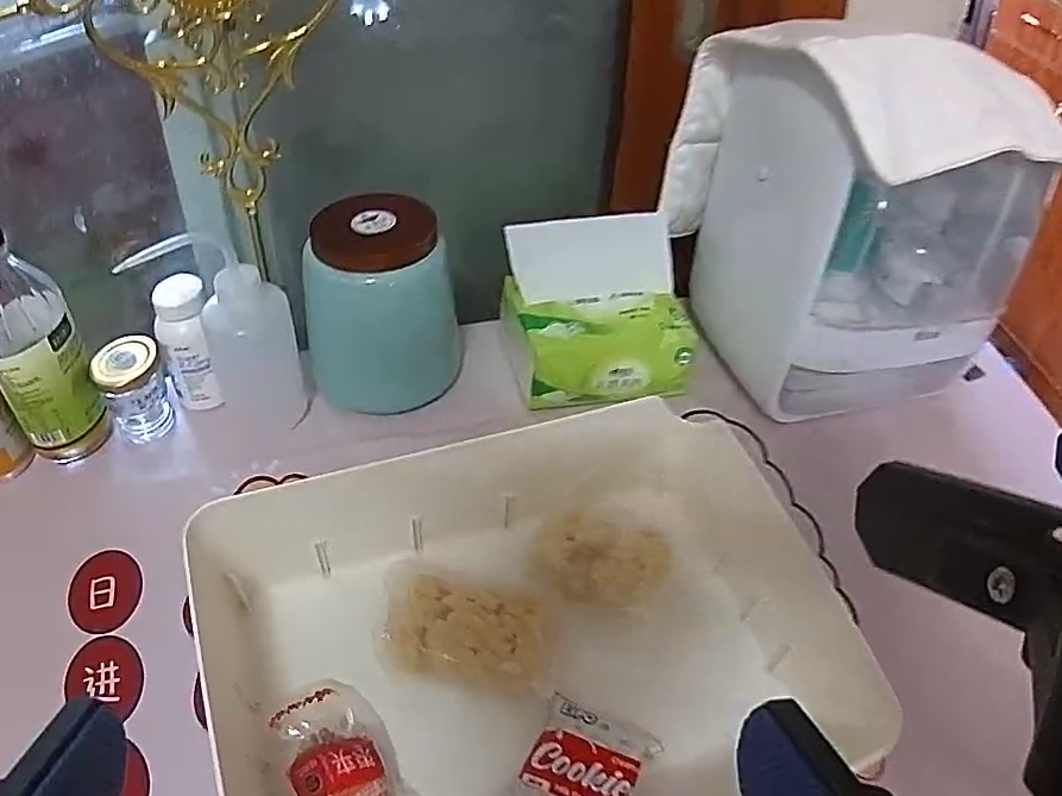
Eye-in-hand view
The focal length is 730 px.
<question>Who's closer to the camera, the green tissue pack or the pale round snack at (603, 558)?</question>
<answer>The pale round snack</answer>
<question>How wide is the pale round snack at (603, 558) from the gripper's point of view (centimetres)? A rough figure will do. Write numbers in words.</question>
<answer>Five centimetres</answer>
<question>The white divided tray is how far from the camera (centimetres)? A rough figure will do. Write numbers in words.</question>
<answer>Forty-one centimetres</answer>
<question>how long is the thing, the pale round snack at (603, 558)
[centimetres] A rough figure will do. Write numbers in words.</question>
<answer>Eight centimetres</answer>
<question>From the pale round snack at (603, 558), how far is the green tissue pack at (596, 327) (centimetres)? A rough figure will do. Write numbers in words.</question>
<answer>Seventeen centimetres</answer>
